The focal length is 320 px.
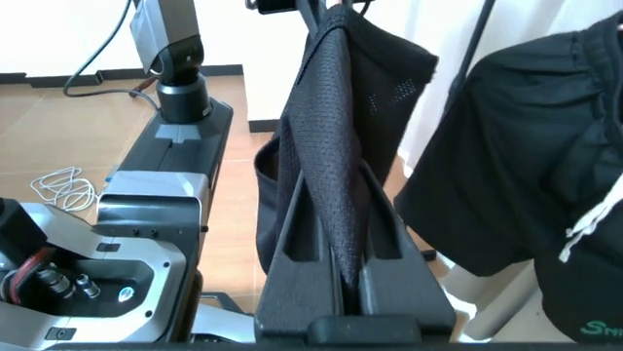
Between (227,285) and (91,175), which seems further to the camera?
(91,175)

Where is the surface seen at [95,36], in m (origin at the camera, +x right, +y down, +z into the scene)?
(-1.410, -0.931, 2.025)

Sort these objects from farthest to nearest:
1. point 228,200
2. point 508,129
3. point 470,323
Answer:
1. point 228,200
2. point 470,323
3. point 508,129

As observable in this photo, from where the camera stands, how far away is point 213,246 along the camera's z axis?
125.0 cm

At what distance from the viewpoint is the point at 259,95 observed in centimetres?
168.9

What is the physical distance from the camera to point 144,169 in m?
0.482

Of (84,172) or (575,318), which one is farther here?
(84,172)

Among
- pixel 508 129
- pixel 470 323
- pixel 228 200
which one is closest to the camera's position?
pixel 508 129

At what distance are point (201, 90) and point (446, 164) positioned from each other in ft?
1.469

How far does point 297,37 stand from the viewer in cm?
150.6

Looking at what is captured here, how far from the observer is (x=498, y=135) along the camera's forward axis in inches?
18.02

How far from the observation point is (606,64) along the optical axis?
0.344 m

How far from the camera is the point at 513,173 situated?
46.6 cm

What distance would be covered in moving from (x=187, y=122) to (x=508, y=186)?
0.530 m

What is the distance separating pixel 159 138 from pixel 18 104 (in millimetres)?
2300

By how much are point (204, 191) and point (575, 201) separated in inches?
20.41

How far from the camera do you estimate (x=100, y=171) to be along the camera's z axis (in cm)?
159.3

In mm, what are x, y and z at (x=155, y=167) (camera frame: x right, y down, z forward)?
(-241, -16, 485)

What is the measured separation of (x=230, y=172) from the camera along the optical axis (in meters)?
1.560

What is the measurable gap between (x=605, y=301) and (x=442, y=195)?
285 mm

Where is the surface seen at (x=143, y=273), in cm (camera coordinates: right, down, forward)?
(-20.1, 11.6, 37.5)

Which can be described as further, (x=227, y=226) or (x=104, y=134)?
(x=104, y=134)

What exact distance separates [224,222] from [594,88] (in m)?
1.236
